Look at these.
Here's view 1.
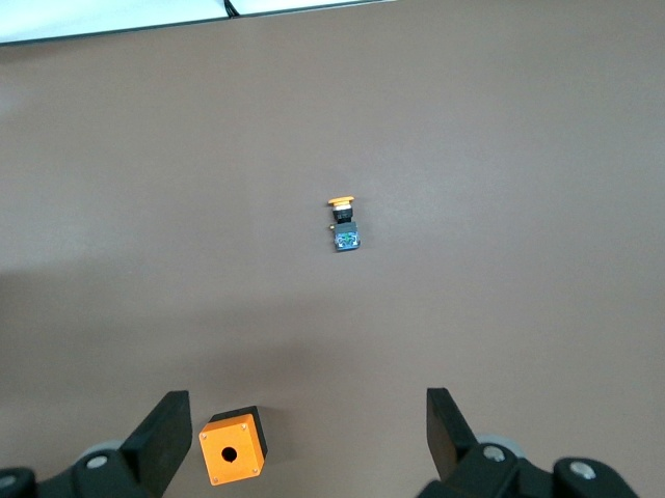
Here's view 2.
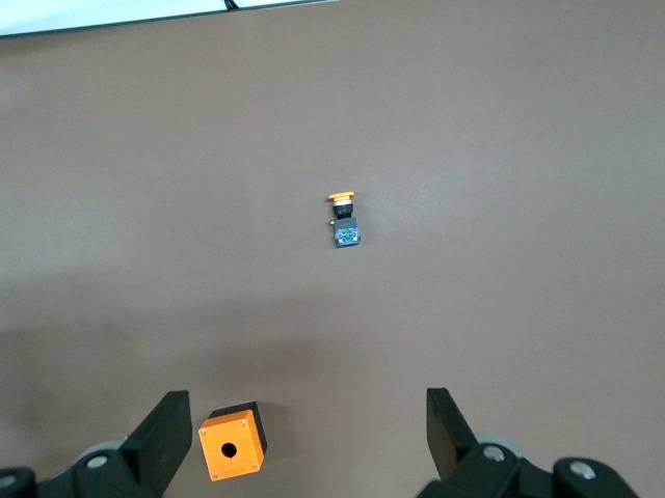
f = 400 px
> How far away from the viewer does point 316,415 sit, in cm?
about 62.0 cm
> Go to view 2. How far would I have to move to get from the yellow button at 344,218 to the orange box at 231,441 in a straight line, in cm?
about 35.4 cm
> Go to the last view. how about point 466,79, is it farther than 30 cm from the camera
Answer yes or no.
yes
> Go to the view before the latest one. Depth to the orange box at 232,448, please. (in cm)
about 56.7 cm
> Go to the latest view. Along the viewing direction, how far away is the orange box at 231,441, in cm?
about 56.0 cm
